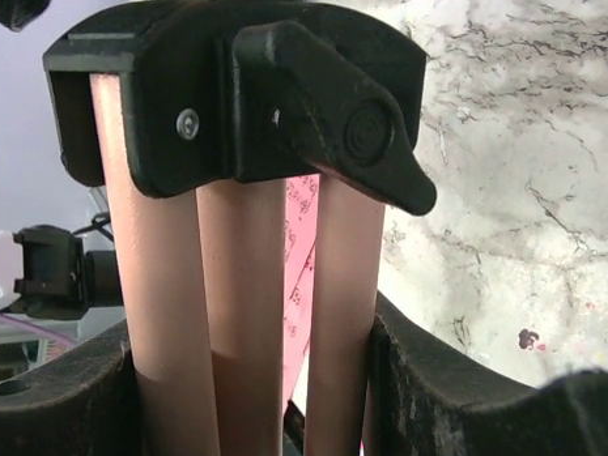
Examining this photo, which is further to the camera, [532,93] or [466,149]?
[466,149]

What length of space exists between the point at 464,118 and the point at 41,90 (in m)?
0.65

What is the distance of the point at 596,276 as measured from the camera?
0.19m

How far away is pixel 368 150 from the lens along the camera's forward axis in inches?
2.99

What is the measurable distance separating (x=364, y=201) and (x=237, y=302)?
0.03m

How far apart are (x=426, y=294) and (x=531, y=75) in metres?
0.11

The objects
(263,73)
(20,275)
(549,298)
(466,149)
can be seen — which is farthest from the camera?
(20,275)

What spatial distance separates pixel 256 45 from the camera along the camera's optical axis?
7.0cm

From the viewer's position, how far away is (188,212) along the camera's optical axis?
0.261 ft

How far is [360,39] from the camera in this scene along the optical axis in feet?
0.27

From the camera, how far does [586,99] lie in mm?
195

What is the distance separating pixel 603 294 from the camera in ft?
0.62

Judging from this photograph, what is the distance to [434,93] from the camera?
0.836 ft

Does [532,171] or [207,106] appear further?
[532,171]

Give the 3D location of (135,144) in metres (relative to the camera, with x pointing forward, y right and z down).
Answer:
(0.068, -0.023, -0.011)

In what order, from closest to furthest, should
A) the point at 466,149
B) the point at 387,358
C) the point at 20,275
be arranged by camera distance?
the point at 387,358 → the point at 466,149 → the point at 20,275

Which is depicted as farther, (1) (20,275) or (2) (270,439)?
(1) (20,275)

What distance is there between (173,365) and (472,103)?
0.20 m

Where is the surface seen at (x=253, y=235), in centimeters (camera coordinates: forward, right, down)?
(9.3, -0.9, 0.1)

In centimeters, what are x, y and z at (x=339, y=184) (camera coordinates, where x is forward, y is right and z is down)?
(9.5, 0.6, -0.8)

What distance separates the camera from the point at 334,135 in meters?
0.07

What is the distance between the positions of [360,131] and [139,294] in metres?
0.04

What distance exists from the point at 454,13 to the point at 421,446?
231 mm
